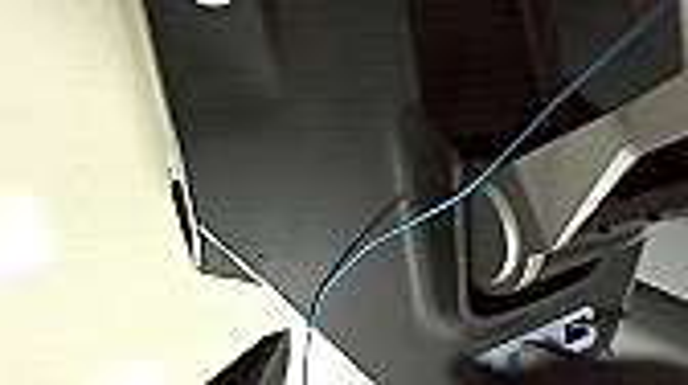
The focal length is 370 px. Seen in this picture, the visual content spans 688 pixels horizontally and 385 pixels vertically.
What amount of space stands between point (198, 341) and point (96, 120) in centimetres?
37.9

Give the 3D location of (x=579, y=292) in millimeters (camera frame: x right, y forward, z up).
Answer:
(291, 459, -124)

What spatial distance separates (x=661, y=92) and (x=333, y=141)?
8.90 inches

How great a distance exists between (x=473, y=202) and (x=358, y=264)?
0.116m

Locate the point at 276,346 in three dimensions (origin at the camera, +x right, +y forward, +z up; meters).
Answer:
(-0.019, 0.106, -0.044)

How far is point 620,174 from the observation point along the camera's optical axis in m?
0.242

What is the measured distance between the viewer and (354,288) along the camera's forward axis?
1.127 ft

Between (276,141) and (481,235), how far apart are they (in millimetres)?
196

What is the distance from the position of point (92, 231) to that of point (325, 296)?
40.4 cm

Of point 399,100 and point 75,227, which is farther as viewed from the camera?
point 75,227

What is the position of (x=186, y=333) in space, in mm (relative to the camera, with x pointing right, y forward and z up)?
(-260, 611, -233)

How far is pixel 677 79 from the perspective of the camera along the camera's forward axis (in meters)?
0.207

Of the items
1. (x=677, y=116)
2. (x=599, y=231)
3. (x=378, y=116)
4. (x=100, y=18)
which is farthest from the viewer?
(x=100, y=18)

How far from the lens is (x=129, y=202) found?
1.794ft

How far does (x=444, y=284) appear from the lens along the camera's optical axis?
35.9cm

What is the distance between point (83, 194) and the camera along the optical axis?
1.728 ft

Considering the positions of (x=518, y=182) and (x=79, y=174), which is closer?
(x=518, y=182)

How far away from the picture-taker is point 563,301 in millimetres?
447

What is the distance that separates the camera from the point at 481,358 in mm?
399

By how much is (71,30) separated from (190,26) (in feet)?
1.056

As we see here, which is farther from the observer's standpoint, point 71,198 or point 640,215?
point 71,198

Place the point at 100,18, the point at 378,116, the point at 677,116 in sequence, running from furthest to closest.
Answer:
the point at 100,18
the point at 378,116
the point at 677,116

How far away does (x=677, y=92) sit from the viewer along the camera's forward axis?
8.21 inches
